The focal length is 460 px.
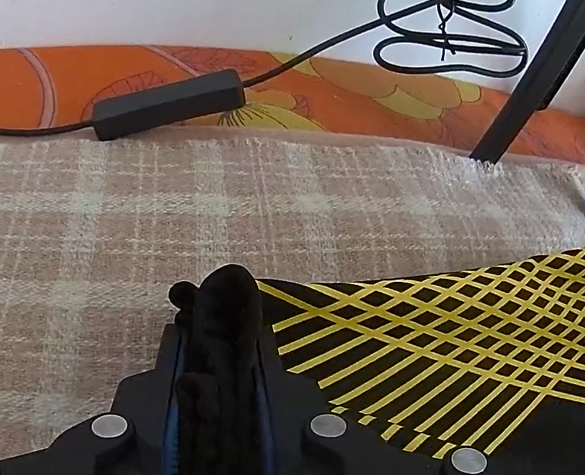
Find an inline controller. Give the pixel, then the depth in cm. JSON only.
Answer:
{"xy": [167, 104], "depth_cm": 18.7}

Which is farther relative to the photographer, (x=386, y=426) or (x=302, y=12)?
(x=302, y=12)

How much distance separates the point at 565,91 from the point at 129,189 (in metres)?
0.360

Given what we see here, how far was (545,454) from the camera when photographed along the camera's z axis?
132mm

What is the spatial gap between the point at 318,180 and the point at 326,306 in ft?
0.230

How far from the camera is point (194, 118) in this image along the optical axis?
208mm

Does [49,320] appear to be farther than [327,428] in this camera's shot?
Yes

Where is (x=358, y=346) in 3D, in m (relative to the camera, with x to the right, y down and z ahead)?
(0.020, 0.032, 0.134)

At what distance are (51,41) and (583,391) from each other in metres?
0.333

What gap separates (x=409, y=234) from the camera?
0.597 ft

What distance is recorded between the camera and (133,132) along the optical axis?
0.621 feet

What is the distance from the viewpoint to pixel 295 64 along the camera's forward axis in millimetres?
270

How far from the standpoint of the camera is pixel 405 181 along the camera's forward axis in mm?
203

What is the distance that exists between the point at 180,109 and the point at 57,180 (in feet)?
0.203

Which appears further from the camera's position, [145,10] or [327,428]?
[145,10]

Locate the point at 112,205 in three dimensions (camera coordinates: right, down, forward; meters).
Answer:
(-0.068, -0.012, 0.163)

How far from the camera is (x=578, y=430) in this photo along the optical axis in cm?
13.9

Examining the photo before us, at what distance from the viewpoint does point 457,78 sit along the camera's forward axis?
31.4cm
